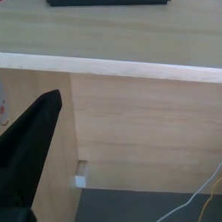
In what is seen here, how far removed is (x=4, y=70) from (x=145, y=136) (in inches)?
24.68

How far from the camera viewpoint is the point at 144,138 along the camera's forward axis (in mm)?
925

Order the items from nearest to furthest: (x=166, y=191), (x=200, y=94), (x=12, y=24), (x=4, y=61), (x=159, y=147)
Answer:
(x=4, y=61), (x=12, y=24), (x=200, y=94), (x=159, y=147), (x=166, y=191)

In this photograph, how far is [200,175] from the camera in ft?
3.432

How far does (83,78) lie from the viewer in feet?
2.564

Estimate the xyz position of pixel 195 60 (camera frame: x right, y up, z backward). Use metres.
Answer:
(0.091, 0.055, -0.250)

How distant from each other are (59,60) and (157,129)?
2.279 ft

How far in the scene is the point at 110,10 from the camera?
1.279 feet

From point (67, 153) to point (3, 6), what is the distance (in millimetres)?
554

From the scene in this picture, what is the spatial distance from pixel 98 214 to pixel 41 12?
92.2cm

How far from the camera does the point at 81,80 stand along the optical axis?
78.4 centimetres

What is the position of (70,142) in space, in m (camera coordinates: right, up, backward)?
(-0.135, -0.111, -0.865)

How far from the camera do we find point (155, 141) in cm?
93.1

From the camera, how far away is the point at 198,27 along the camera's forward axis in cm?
34.4

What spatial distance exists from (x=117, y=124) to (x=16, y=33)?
24.71 inches

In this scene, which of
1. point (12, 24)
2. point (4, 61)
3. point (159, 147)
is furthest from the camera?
point (159, 147)

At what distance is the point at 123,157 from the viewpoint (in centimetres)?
100.9

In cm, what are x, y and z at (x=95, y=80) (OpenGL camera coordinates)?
(-4.4, 9.6, -78.7)

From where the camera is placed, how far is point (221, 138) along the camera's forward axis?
89.1 cm

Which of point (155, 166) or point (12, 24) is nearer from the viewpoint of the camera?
point (12, 24)

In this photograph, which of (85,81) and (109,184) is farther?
(109,184)

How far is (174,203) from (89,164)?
422 millimetres

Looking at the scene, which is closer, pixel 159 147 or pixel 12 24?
pixel 12 24
